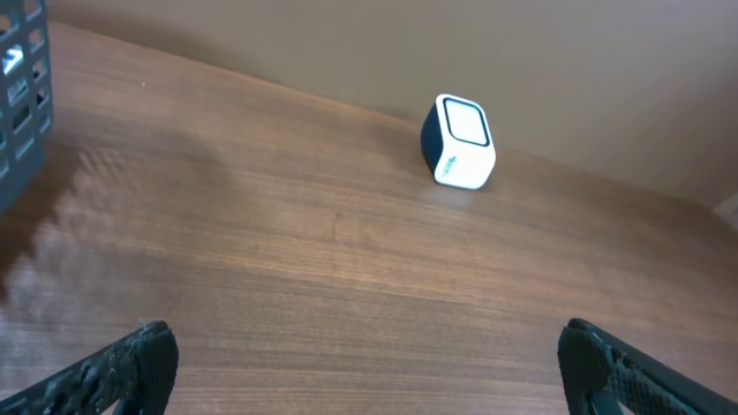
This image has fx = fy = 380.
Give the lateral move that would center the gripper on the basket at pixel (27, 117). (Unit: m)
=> About 0.256 meters left, I think.
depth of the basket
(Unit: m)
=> About 0.277 meters.
